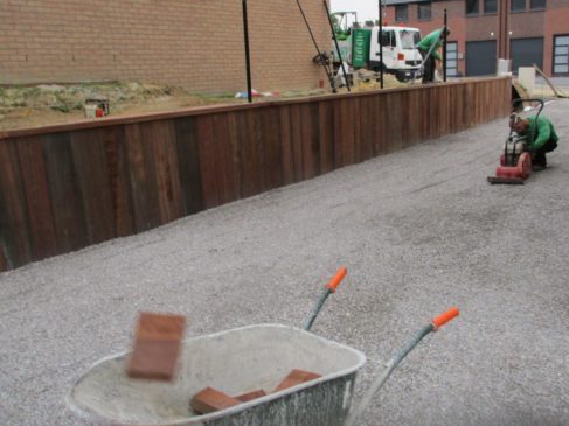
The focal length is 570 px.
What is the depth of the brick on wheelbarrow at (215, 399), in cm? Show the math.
Edge pixels: (192, 411), (235, 397)
Physical size ≈ 18.4 cm
Apparent size = √((235 - 192)² + (411 - 397)²) = 45 px
Distance from the camera = focal length · physical size / apparent size = 570 · 18.4 / 45 = 233.1 cm
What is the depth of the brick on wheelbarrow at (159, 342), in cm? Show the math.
Edge pixels: (164, 312), (149, 380)
Physical size ≈ 21.4 cm
Apparent size = √((164 - 149)² + (380 - 312)²) = 70 px
Distance from the camera = focal length · physical size / apparent size = 570 · 21.4 / 70 = 174.3 cm
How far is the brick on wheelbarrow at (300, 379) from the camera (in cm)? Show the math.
Edge pixels: (274, 391), (320, 375)
Physical size ≈ 19.8 cm
Apparent size = √((320 - 274)² + (391 - 375)²) = 49 px
Distance from the camera = focal length · physical size / apparent size = 570 · 19.8 / 49 = 230.3 cm
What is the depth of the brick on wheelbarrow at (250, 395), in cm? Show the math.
Edge pixels: (237, 399), (265, 391)
Physical size ≈ 12.2 cm
Apparent size = √((265 - 237)² + (399 - 391)²) = 29 px
Distance from the camera = focal length · physical size / apparent size = 570 · 12.2 / 29 = 239.8 cm
